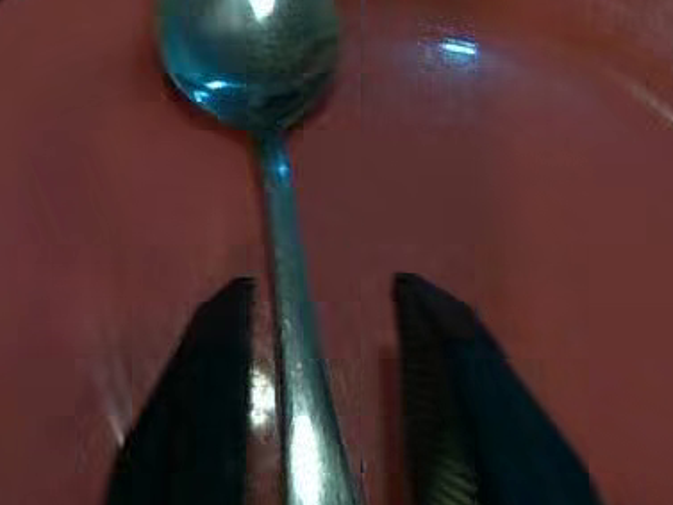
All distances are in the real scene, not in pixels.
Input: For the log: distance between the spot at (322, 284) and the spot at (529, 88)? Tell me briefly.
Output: Roughly 7.2 cm in a straight line.
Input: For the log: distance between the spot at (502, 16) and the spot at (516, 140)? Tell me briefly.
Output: Roughly 3.1 cm in a straight line.
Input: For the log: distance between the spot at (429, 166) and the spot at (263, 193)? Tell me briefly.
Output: Roughly 3.6 cm in a straight line.
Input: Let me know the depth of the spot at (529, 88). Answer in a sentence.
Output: Its depth is about 16.0 cm.
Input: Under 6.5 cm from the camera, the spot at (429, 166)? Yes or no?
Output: no
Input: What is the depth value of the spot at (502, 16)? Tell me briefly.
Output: 16.4 cm or so.
